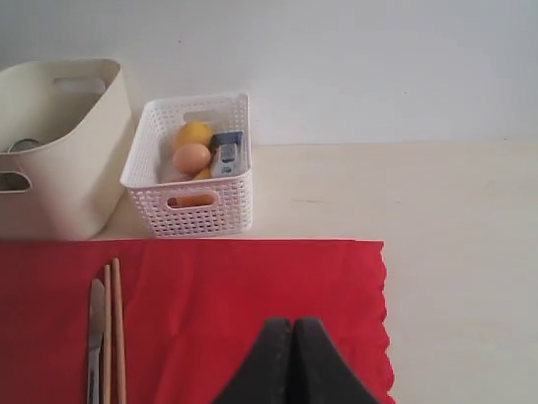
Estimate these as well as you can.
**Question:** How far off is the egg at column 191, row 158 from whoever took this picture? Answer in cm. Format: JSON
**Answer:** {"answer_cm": 64.5}

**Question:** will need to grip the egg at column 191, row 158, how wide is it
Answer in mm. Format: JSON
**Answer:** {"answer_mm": 51}

